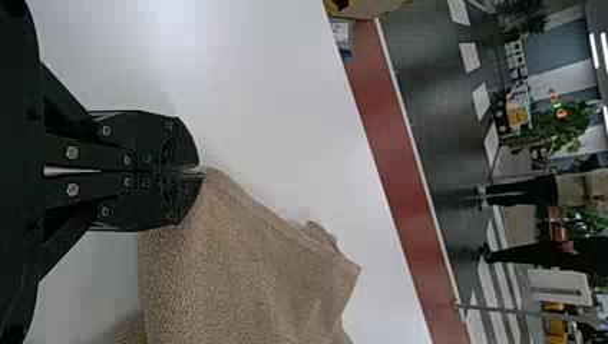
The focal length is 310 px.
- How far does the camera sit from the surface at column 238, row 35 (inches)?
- Approx. 11.8 inches.
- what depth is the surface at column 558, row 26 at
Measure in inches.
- Approx. 449.1 inches.
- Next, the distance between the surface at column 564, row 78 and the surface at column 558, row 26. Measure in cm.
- Approx. 190.7 centimeters.
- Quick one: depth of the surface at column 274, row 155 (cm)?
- Approx. 31.0 centimeters.
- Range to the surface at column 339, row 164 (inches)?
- Approx. 15.3 inches.
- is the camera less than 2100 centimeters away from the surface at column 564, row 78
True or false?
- True.
